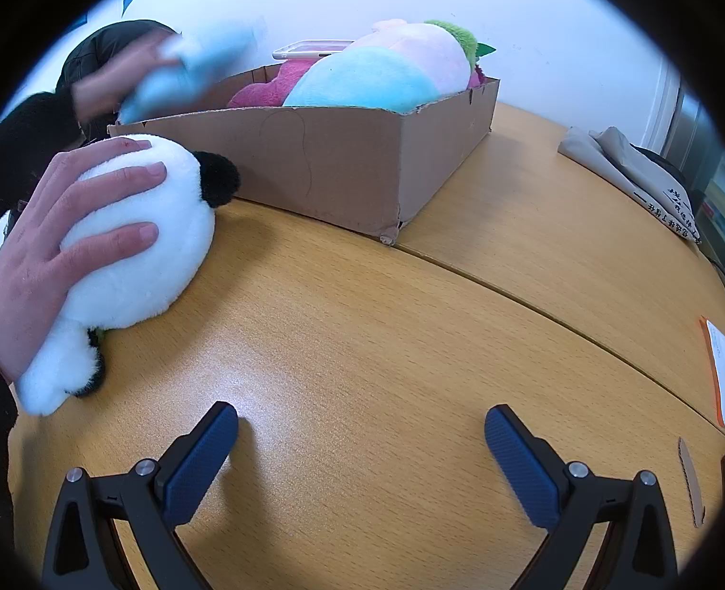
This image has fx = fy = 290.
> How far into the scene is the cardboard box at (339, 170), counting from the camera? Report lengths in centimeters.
14.7
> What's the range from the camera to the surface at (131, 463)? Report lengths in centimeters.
8.8
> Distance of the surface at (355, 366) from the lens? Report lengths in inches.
5.0
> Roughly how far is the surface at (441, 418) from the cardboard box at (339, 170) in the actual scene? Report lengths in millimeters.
131
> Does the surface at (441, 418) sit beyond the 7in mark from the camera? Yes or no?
no
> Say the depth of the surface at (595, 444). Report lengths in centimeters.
9.5
